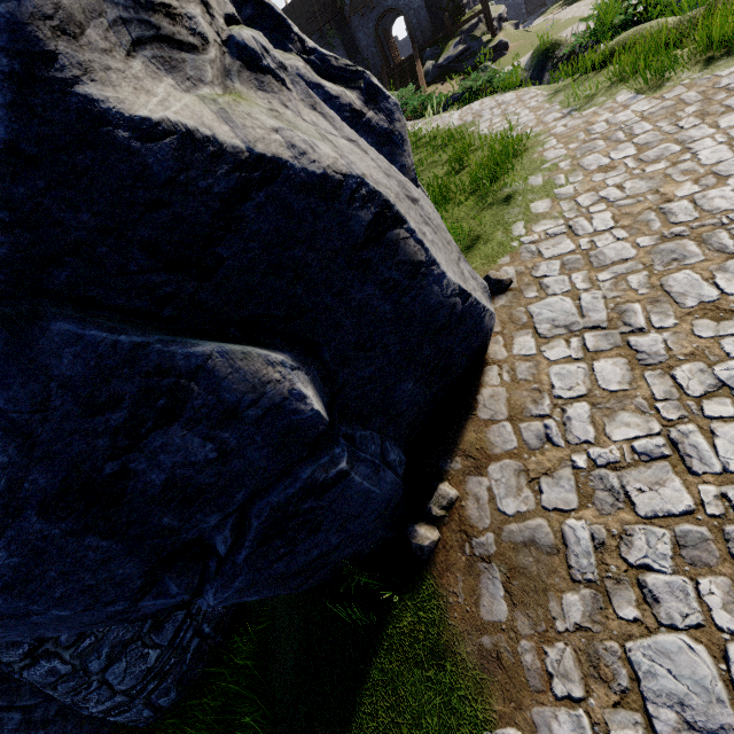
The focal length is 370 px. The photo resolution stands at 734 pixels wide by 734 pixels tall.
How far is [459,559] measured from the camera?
2.94 m

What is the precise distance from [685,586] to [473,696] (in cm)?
157

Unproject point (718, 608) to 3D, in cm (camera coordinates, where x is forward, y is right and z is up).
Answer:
(217, 208, -143)

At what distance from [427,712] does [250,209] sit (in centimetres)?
351

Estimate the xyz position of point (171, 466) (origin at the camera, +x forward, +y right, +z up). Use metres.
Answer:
(1.79, -0.95, -0.48)

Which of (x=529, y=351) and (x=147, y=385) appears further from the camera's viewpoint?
(x=529, y=351)

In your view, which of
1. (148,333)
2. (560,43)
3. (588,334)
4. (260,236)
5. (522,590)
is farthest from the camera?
(560,43)

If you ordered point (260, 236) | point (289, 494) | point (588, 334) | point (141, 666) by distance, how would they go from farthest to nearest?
point (141, 666)
point (588, 334)
point (289, 494)
point (260, 236)

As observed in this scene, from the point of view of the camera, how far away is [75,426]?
62.4 inches

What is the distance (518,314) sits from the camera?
388 cm

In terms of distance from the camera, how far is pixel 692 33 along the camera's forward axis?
624 centimetres

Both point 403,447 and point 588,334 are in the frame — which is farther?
point 588,334

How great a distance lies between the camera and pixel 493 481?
10.1ft

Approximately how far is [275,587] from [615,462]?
268 centimetres

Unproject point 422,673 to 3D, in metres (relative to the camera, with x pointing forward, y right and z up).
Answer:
(2.76, 0.42, -2.31)

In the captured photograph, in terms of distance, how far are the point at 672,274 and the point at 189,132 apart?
4.08 meters

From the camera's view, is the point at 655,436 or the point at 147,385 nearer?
the point at 147,385

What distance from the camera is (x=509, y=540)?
2.84 m

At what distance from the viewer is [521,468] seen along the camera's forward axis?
120 inches

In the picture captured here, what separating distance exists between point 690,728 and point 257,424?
2879 mm

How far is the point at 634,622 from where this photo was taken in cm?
231

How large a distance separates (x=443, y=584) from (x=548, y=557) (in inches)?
32.7

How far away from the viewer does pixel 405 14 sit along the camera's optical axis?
3164 cm
